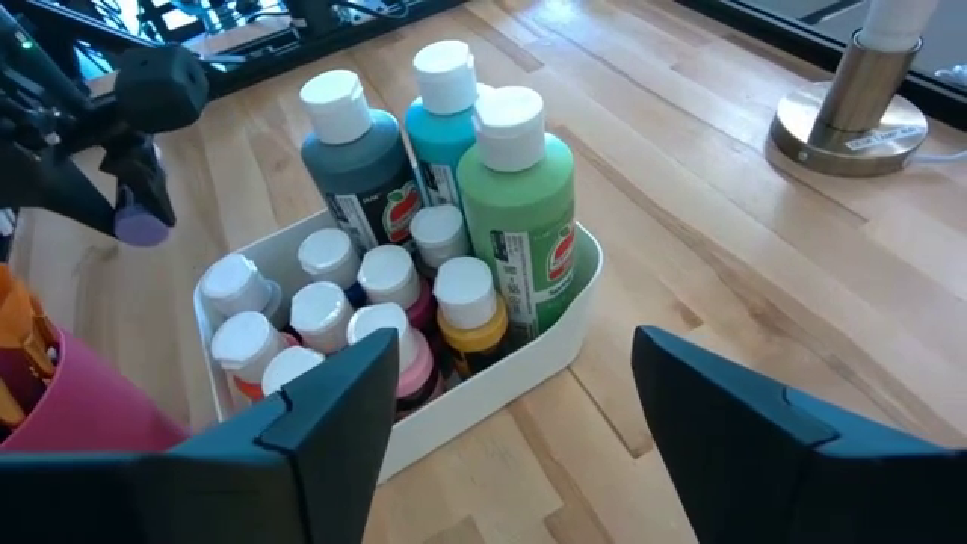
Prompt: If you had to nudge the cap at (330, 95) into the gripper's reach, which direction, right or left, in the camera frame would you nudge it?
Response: right

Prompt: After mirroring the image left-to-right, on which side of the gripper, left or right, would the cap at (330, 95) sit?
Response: right

